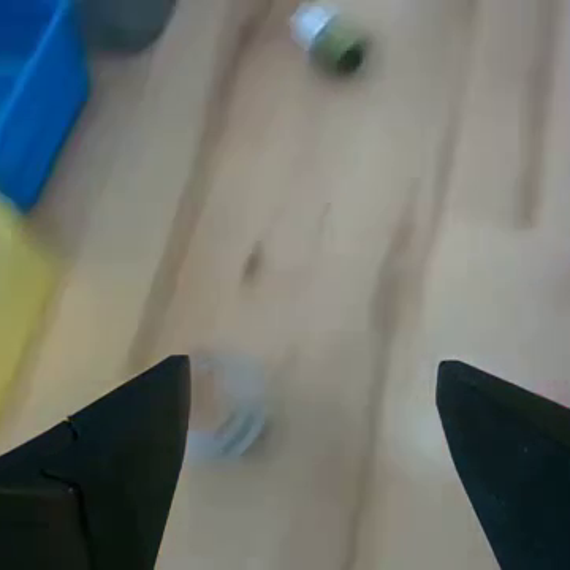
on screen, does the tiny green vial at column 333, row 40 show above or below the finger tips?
In the camera image, the tiny green vial at column 333, row 40 is above the finger tips.

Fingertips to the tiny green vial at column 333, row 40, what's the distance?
Distance is 22 cm.

